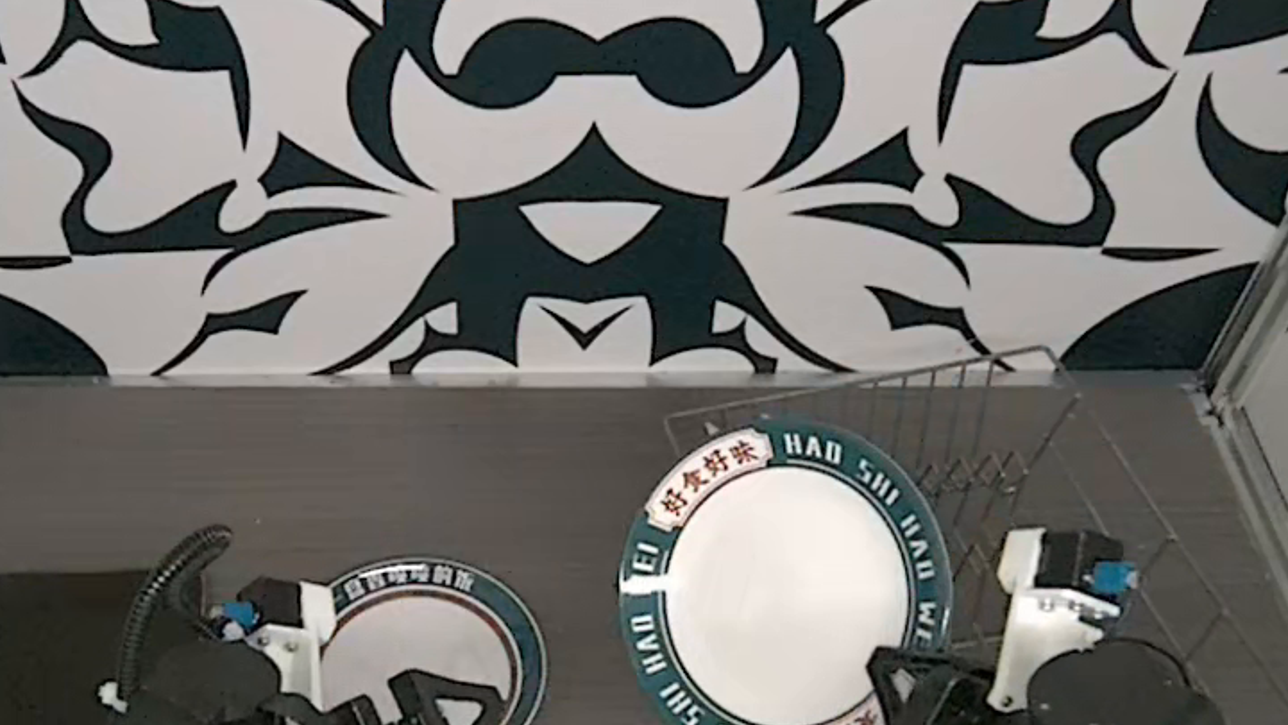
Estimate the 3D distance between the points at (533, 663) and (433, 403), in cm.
34.4
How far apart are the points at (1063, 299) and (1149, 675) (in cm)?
78.7
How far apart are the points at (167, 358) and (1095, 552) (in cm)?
89.8
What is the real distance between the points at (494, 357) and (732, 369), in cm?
22.7
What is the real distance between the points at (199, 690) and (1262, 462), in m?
1.05
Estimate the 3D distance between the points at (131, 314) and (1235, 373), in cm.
102.1
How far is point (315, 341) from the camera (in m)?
1.26
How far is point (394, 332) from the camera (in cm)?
125.2
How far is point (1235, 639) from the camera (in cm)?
92.6
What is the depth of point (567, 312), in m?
1.24
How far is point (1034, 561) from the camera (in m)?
0.65
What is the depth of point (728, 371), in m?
1.29
